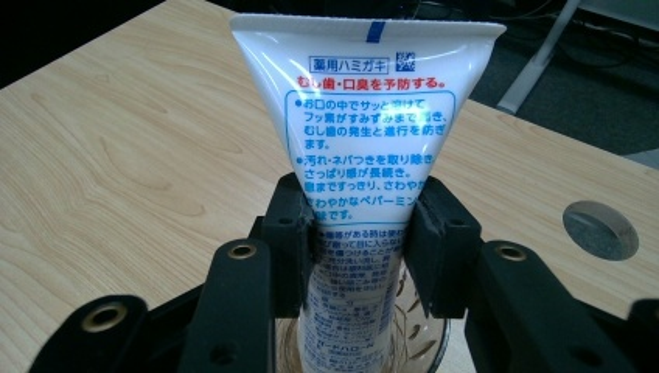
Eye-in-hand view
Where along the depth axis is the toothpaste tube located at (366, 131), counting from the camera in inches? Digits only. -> 3.2
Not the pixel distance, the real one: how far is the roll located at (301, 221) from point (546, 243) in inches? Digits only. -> No roll in view.
